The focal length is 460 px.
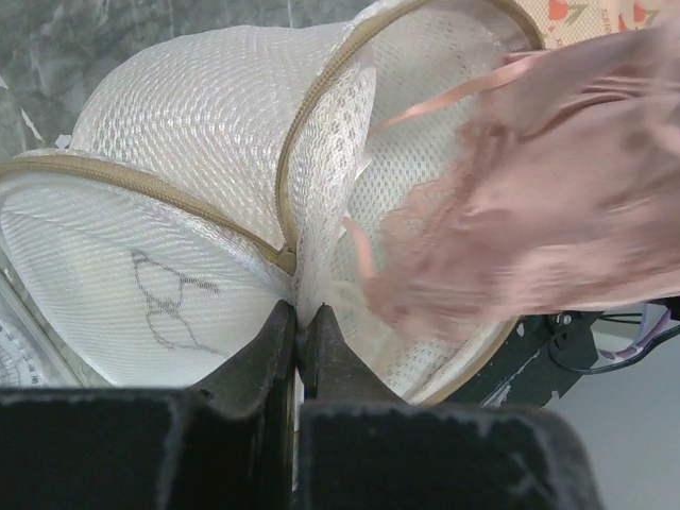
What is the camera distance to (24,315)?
230 millimetres

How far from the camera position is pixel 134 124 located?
6.07 inches

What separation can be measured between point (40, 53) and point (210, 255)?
177 mm

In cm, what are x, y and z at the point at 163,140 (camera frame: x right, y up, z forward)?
(-5.8, 3.7, 14.9)

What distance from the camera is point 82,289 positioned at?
0.161 m

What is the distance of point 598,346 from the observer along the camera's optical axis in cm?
46.4

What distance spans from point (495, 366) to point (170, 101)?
0.339 m

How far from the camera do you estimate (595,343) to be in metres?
0.462

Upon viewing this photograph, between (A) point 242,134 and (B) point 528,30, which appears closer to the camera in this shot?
(A) point 242,134

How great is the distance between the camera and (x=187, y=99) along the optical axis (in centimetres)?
15.2

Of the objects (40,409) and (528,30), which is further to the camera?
(528,30)

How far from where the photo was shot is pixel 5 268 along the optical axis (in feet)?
0.741

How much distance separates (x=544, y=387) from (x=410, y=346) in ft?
0.982

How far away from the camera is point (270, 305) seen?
5.91 inches

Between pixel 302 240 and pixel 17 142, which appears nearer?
pixel 302 240

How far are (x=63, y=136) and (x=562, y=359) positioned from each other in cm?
43.1

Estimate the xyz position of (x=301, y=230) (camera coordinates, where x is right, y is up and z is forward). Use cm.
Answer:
(-1.1, 0.7, 13.3)

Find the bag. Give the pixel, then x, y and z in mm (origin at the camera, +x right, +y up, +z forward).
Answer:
(188,139), at (-49, 37, 147)
